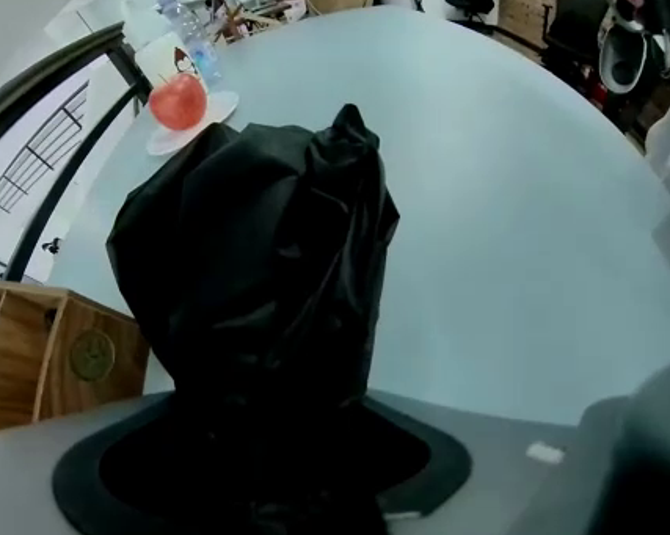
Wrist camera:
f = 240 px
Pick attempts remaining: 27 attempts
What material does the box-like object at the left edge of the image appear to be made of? It appears to be made of wood.
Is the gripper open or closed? This cannot be determined, as no gripper fingers or jaws can be clearly distinguished in the image.
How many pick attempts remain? There are 27 pick attempts remaining.
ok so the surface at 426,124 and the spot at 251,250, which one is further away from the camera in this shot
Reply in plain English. Seen from the camera, of the surface at 426,124 and the spot at 251,250 the further one is the surface at 426,124.
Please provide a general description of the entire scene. The photograph shows a pale tabletop viewed through a wide-angle lens, with a large black covered form occupying the foreground. A red apple-like fruit rests near a white plate at the upper left, close to a clear plastic bottle, and a wooden box-like object stands at the left edge. Dark chairs and assorted items are visible in the background.
